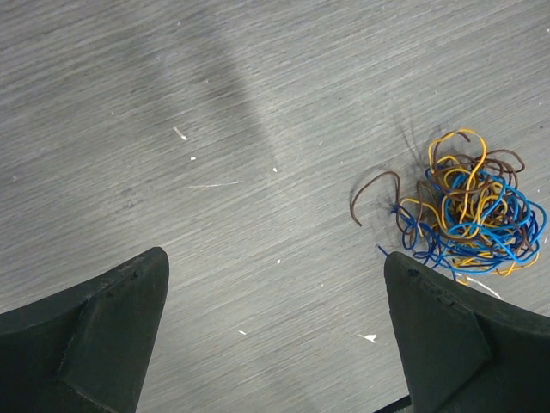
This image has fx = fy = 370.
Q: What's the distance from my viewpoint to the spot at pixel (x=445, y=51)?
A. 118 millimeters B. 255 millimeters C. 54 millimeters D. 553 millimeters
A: B
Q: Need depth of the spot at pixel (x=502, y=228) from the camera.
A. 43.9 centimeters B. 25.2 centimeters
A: B
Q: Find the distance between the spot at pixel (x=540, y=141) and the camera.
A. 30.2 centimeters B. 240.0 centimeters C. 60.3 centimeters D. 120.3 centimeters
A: A
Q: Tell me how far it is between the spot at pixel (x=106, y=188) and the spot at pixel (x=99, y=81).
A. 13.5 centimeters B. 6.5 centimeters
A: B
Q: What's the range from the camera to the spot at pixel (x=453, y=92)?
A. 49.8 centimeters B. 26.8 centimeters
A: B
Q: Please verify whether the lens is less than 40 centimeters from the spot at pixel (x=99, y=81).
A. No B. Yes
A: B
